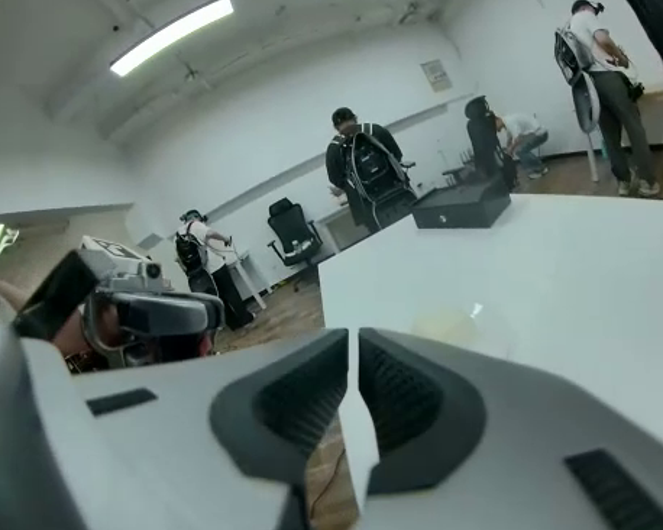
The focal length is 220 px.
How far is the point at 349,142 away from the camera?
1.33 meters

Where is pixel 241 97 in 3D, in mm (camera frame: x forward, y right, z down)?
(2328, -1293, -2192)

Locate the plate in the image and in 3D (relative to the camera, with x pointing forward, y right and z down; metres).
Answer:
(461, 322), at (0.270, 0.173, 0.083)

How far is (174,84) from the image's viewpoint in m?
1.89

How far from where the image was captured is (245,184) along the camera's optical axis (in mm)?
2719

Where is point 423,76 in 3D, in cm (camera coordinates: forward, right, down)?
(245.5, 142.7, -294.3)

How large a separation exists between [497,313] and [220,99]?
139.14 inches

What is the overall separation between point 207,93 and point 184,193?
4.698 ft

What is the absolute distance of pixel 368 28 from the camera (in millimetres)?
2108

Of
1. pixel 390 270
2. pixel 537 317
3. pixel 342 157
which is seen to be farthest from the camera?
pixel 342 157

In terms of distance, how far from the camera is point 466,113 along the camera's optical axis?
1.35 metres

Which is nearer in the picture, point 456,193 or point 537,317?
point 537,317

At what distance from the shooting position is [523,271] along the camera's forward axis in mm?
265

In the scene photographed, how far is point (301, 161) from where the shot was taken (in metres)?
2.71

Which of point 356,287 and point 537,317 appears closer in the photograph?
point 537,317

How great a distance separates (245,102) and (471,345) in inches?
133.20

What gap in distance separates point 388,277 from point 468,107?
6.155 feet

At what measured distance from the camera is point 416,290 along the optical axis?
388mm
